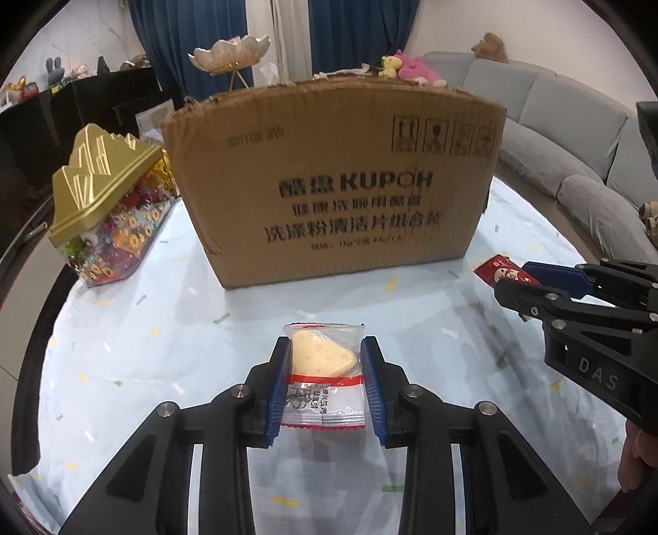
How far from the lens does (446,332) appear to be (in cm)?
17.3

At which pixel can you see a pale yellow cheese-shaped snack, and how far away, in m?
(323, 362), 0.113 m

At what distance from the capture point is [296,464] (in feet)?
0.394

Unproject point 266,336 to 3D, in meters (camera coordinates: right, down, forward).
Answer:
(-0.045, 0.042, 0.183)

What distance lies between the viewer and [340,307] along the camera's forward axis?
197 mm

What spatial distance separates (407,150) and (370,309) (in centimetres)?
11.9

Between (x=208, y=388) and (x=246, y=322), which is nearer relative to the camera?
(x=208, y=388)

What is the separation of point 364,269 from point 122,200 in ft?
0.956

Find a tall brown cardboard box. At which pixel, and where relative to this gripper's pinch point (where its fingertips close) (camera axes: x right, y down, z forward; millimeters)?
(329,185), offset (3, -94, 22)

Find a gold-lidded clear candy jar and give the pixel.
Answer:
(107, 206)

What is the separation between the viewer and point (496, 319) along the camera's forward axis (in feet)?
0.572

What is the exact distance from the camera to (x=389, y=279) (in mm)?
212

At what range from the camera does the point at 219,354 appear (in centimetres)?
17.2

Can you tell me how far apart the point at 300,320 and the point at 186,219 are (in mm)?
239

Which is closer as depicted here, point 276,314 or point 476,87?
point 276,314

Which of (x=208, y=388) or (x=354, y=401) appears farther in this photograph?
(x=208, y=388)

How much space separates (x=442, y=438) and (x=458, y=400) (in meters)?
0.106

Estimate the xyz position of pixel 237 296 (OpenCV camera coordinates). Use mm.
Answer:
(-77, 15, 210)

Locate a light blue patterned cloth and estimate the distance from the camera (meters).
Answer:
(165,350), 0.175 meters

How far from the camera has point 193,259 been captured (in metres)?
0.248

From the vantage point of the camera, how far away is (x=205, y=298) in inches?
8.28
